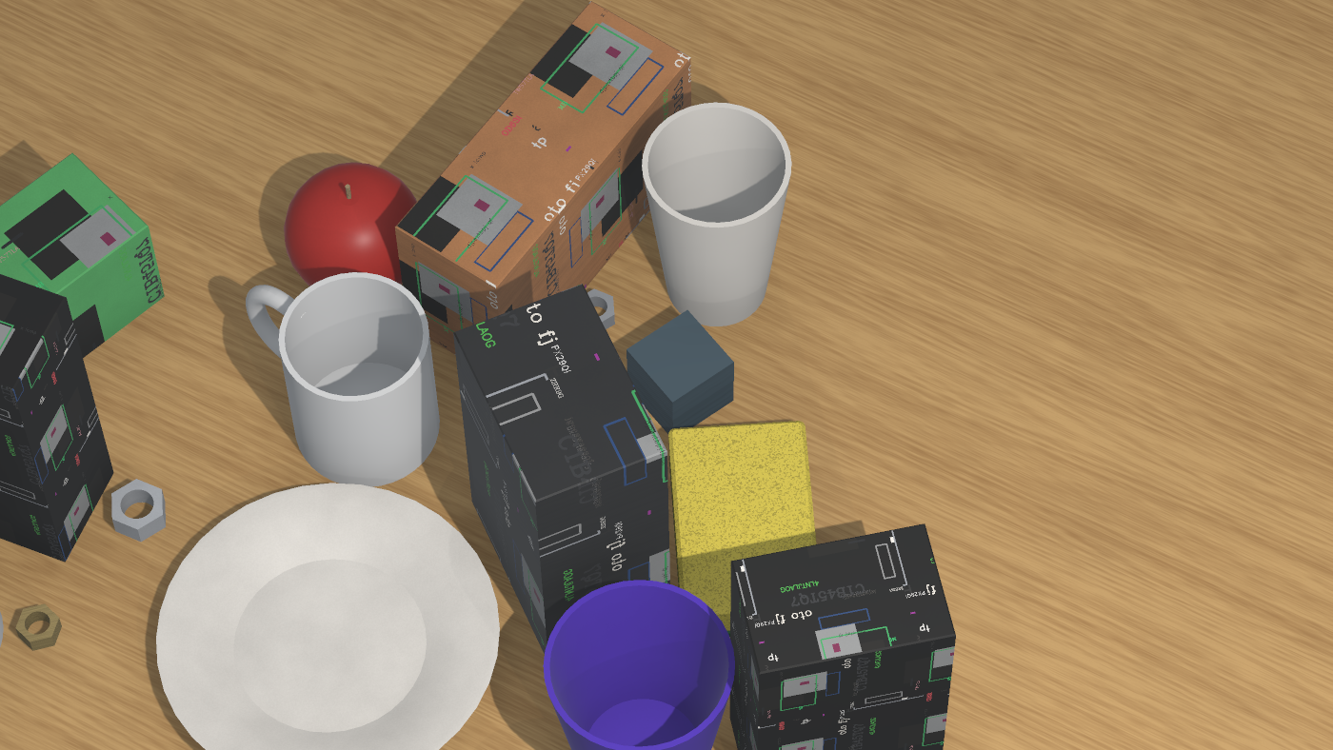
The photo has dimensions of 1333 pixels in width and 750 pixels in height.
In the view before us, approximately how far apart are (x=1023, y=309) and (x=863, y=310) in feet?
0.28

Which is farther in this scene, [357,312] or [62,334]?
[357,312]

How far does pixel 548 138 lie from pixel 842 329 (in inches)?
7.43

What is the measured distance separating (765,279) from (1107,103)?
0.23 metres

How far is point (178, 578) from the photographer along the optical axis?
78.74 inches

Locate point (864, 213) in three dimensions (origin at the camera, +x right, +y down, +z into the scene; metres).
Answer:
(0.105, -0.086, 2.125)

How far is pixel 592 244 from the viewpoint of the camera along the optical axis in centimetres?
207.7

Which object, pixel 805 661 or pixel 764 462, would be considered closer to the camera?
pixel 805 661

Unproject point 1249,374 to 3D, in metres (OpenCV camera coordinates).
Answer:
(0.303, 0.000, 2.072)

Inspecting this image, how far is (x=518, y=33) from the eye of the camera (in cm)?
218.6

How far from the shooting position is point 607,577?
1.94m

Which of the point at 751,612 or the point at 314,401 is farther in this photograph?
the point at 314,401

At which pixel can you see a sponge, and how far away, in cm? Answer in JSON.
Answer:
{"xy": [736, 501], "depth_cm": 200.5}

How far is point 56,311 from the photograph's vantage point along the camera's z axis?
6.216 feet

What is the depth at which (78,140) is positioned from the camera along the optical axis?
7.067 ft

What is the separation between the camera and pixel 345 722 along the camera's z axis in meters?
1.97

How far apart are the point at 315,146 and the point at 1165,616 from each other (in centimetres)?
52.5

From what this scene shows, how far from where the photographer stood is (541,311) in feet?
6.22

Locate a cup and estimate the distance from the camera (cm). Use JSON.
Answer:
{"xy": [716, 186], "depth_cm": 207.3}
